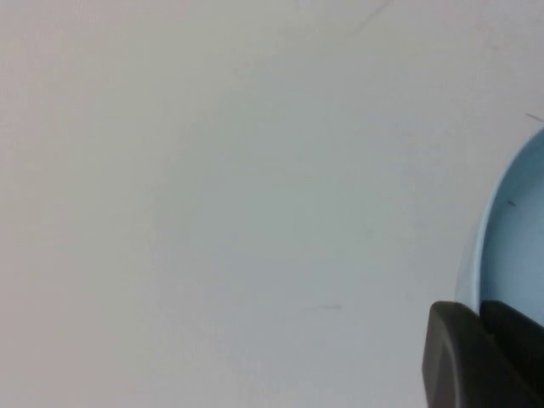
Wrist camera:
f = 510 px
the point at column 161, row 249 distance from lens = 12.2 inches
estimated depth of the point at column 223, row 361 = 11.8 inches
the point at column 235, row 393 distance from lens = 11.7 inches
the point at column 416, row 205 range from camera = 14.4 inches
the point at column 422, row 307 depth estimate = 13.5 inches
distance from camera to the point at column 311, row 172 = 13.9 inches
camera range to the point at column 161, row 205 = 12.6 inches
